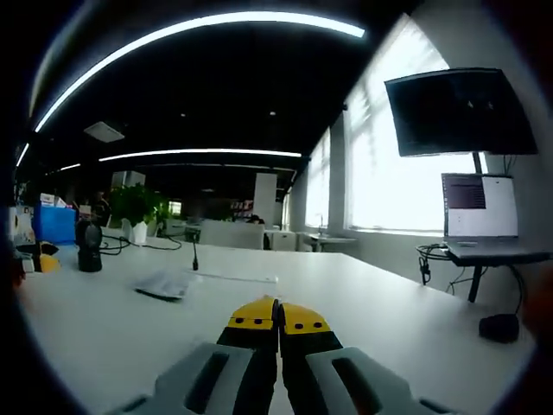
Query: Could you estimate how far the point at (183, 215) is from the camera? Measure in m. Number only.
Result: 4.650
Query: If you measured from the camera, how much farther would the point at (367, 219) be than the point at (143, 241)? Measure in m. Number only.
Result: 0.957
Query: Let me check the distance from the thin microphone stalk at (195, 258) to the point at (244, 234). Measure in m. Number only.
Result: 0.688
